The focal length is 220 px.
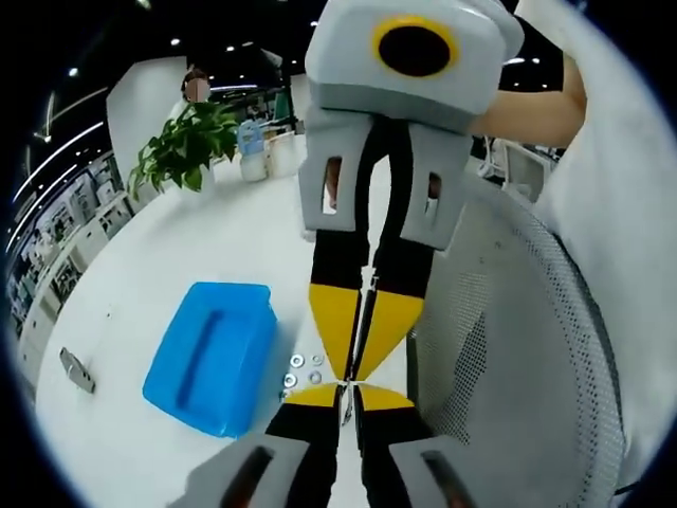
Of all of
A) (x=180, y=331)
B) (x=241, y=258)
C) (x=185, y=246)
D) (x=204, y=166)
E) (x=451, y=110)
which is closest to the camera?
(x=451, y=110)

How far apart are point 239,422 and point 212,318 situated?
0.155 m

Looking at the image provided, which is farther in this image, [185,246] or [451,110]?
[185,246]

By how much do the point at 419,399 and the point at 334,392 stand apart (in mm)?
148

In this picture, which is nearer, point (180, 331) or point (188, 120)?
point (180, 331)

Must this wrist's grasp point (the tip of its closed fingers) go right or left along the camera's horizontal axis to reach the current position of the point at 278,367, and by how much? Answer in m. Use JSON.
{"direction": "left", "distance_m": 0.082}

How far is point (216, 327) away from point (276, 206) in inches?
12.73

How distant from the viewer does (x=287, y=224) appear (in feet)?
1.368

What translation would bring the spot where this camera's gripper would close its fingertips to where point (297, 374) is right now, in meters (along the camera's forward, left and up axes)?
(0.095, 0.059, -0.045)

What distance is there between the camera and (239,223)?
43.7cm

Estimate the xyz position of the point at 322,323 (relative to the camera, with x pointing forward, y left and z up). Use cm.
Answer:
(8.9, 1.2, -2.0)

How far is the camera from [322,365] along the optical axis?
217 mm

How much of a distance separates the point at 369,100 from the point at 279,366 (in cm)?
23.9

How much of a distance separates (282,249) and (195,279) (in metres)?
0.170

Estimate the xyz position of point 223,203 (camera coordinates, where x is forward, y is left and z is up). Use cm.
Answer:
(53.3, 36.1, 19.8)

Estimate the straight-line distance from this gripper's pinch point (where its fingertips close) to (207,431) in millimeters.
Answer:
136

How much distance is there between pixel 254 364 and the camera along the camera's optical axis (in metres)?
0.191

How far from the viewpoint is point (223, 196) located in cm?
57.4

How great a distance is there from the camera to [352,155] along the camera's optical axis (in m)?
0.083

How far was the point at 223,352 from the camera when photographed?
0.222m

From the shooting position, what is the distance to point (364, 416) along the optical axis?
7.3cm

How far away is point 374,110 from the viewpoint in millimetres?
76

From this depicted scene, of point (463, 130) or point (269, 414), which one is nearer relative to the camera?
point (463, 130)

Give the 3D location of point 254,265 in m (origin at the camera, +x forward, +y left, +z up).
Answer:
(0.336, 0.157, 0.014)

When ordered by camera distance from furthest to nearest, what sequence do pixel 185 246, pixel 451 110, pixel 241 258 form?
pixel 185 246, pixel 241 258, pixel 451 110

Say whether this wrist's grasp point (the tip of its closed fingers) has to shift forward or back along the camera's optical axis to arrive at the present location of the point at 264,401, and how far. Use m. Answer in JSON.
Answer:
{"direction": "forward", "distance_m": 0.071}

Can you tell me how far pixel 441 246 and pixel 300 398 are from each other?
0.284ft
